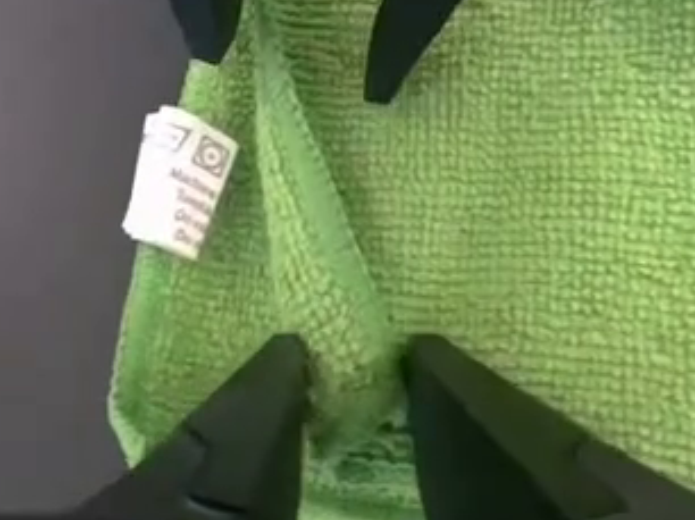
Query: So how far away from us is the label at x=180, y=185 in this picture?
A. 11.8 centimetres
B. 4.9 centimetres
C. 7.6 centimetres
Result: A
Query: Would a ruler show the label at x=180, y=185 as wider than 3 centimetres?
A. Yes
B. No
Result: B
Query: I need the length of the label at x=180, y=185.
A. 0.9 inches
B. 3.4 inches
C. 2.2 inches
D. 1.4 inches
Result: A
